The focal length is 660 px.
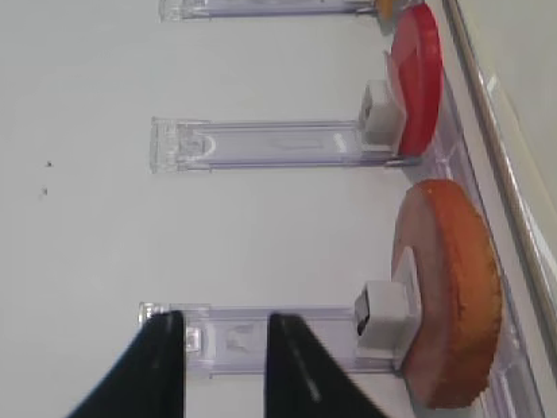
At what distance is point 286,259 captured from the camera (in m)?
0.344

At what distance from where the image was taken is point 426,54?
1.061 ft

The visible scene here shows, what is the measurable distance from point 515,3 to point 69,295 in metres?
0.339

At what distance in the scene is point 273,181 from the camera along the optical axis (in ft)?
1.218

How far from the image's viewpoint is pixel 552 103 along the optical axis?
39.8 cm

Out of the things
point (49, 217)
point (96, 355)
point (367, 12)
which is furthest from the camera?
point (367, 12)

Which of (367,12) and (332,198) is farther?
(367,12)

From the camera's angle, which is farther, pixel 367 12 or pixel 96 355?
pixel 367 12

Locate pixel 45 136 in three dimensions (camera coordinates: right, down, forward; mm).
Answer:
(-140, -43, 386)

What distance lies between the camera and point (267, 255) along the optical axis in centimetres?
34.4

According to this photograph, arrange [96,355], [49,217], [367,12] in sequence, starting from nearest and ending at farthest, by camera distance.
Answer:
[96,355]
[49,217]
[367,12]

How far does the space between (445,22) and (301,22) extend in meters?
0.093

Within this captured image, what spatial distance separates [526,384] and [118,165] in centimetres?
23.6

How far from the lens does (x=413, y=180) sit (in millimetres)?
371

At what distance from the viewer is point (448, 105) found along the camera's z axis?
38.9cm

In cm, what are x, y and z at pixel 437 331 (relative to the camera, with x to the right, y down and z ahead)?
(6.0, 4.6, 26.1)

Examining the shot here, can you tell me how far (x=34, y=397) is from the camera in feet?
0.998

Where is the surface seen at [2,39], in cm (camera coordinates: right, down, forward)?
(-18.7, -11.4, 43.1)

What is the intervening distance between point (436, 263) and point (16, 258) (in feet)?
0.705

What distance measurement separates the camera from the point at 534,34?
0.432 meters

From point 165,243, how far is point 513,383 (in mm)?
177

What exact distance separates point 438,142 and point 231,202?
121 millimetres

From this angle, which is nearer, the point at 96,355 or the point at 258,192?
the point at 96,355
